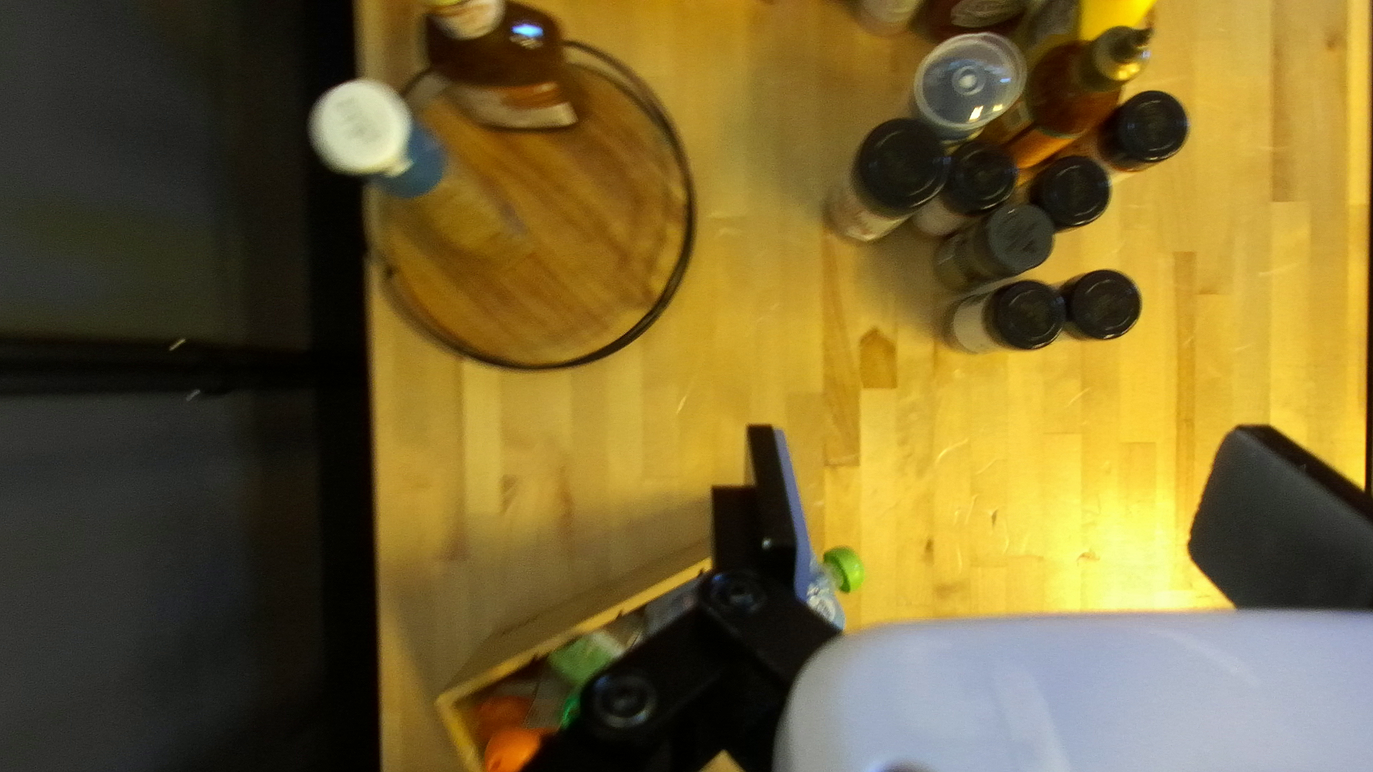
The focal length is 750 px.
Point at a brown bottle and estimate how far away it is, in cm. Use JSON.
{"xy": [493, 38], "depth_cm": 41.2}
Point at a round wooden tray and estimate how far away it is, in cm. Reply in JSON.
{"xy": [588, 178], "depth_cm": 55.7}
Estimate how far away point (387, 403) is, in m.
0.596
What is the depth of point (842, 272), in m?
0.580
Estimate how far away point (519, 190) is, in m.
0.559
